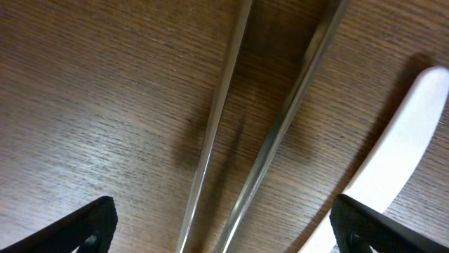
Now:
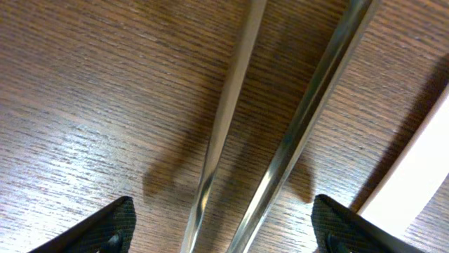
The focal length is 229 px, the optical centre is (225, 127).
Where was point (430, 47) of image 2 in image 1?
[399, 47]
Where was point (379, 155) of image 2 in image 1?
[358, 143]
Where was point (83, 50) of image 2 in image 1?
[106, 52]
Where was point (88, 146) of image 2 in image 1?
[108, 131]
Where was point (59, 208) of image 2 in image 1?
[85, 184]
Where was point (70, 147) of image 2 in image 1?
[94, 132]
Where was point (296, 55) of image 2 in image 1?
[281, 55]
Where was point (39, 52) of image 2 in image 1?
[72, 53]
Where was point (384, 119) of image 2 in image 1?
[361, 111]
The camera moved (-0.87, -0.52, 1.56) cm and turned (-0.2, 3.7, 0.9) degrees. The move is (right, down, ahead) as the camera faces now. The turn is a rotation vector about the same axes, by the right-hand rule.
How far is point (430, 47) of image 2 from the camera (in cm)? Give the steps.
Same point in image 1: (399, 47)
Lens distortion: small
Corrected for the turn = (399, 47) rotated by (0.2, -3.7, -0.9) degrees = (376, 47)
Shift in x = 376 - 430 = -54 px
Pixels from centre = 376 - 225 = 151 px
Depth = (focal length * move right - pixels from centre * move ahead) / shift = (229 * (-0.87) - 151 * 1.56) / (-54) = (-199.23 - 235.56) / (-54) = -434.79 / (-54) = 8.1 cm
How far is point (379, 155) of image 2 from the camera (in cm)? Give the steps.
Same point in image 1: (358, 143)
Lens distortion: small
Corrected for the turn = (358, 143) rotated by (0.2, -3.7, -0.9) degrees = (339, 140)
Shift in x = 339 - 379 = -40 px
Pixels from centre = 339 - 225 = 114 px
Depth = (focal length * move right - pixels from centre * move ahead) / shift = (229 * (-0.87) - 114 * 1.56) / (-40) = (-199.23 - 177.84) / (-40) = -377.07 / (-40) = 9.4 cm
